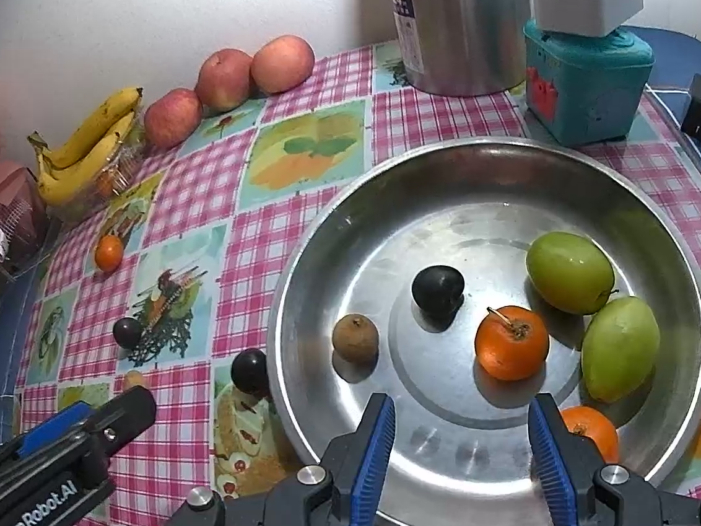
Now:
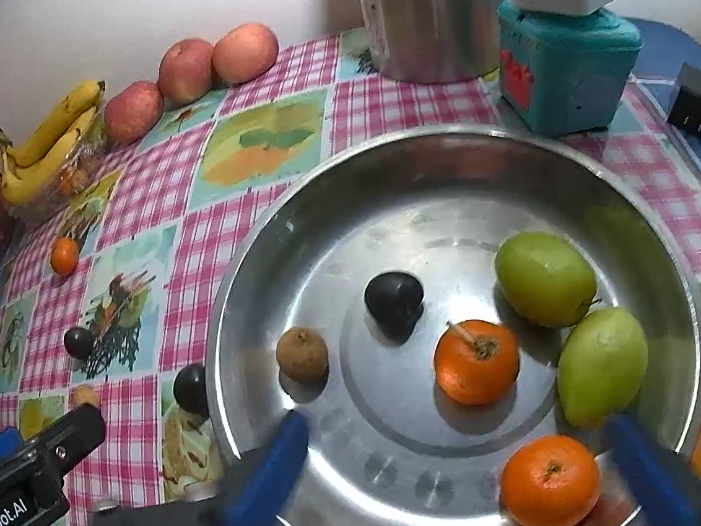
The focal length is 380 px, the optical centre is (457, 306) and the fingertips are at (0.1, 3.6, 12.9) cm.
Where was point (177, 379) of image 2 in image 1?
[234, 363]
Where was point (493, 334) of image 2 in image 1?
[526, 318]
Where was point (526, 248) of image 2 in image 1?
[552, 245]
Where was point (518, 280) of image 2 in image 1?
[546, 274]
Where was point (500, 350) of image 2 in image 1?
[532, 332]
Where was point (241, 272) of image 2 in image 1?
[299, 266]
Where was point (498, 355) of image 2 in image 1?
[530, 337]
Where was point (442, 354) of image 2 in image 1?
[482, 335]
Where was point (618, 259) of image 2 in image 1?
[634, 256]
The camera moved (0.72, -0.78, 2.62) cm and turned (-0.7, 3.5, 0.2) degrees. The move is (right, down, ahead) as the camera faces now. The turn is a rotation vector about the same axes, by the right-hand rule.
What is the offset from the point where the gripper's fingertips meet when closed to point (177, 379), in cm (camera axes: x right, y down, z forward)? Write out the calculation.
In image 1: (234, 363)
Lens distortion: too large to triangulate
Depth by eye ≈ 15.8 cm
Right of the camera ≈ -14.8 cm
Down from the camera ≈ 3.8 cm
Offset = (right, down, depth) - fingertips = (-14.8, 3.8, 15.8) - (0.1, 3.6, 12.9) = (-14.9, 0.2, 2.9) cm
Between the fingers? no
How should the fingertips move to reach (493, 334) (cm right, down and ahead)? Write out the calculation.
In image 1: (526, 318)
Lens distortion: small
With the camera's turn undone = (526, 318) rotated by (0.7, -3.5, -0.2) degrees = (502, 313)
Disparity in y = 313 - 334 = -21 px
Pixels from centre = 313 - 306 = 7 px
Depth = (focal length · move down - pixels from centre · move ahead) / disparity = (380 · (-0.78) - 7 · 2.62) / (-21) = (-296.4 - 18.34) / (-21) = -314.74 / (-21) = 15.0 cm
Right of the camera = (x - centre x) · depth / focal length = (493 - 457) · 15.0 / 380 = 1.4 cm
Down from the camera = (y - centre y) · depth / focal length = (334 - 306) · 15.0 / 380 = 1.1 cm
Offset = (right, down, depth) - fingertips = (1.4, 1.1, 15.0) - (0.1, 3.6, 12.9) = (1.3, -2.5, 2.1) cm
Between the fingers? no
